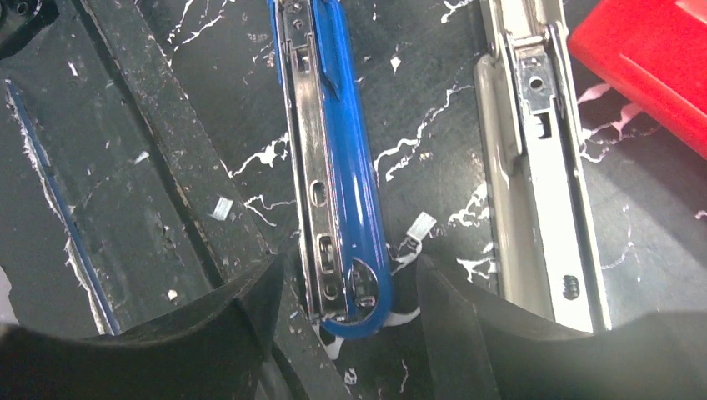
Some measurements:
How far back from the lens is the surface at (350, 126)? about 16 cm
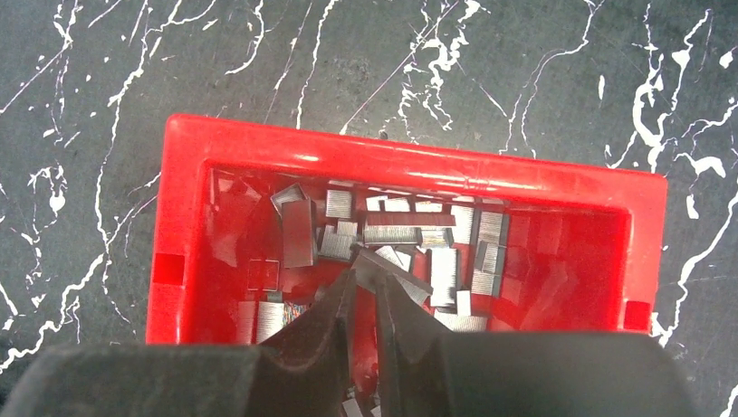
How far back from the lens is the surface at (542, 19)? about 17 cm
